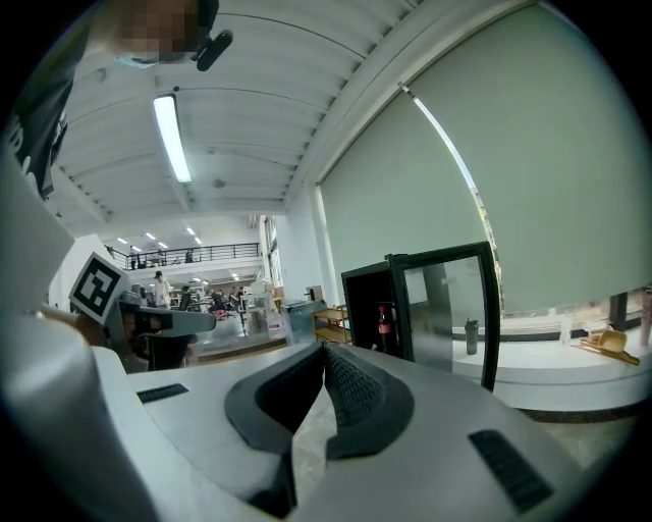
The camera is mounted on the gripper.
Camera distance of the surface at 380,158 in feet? approx. 4.5 ft
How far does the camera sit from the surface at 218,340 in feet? approx. 8.5 ft
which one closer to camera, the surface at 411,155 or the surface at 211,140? the surface at 411,155
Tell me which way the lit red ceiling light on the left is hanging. The lit ceiling light on the left is white, not red.
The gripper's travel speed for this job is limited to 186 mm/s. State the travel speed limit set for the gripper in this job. The gripper's travel speed limit is 186 mm/s.
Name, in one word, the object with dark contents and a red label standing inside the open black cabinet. Bottle
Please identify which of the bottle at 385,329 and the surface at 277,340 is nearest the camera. the bottle at 385,329
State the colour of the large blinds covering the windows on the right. The large blinds are pale grey-green.
